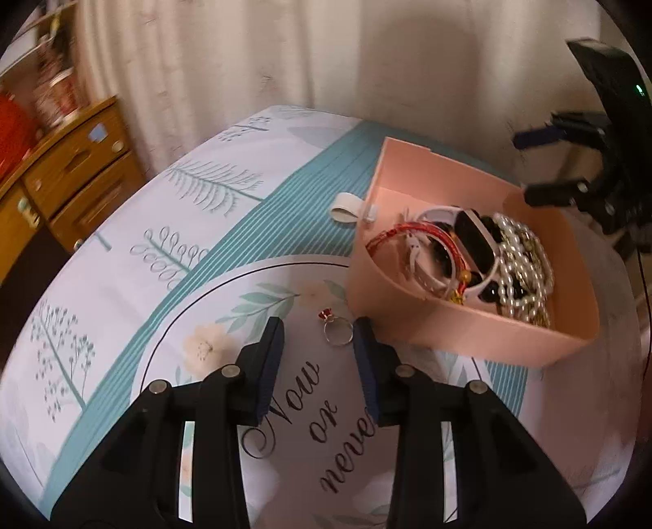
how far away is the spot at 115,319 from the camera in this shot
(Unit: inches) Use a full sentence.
Along the camera's viewing axis, the spot at 115,319 is 4.8 in out.
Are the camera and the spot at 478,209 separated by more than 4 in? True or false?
True
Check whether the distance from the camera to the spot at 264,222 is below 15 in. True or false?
True
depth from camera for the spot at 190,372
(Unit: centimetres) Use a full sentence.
From the viewpoint of this photo, the spot at 190,372 is 11.0 cm away.
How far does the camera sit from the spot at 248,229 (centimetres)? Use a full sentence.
The estimated depth of the spot at 248,229 from the camera is 17.3 cm.
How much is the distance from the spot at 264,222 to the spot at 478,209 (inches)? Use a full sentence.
The spot at 264,222 and the spot at 478,209 are 7.0 in apart.
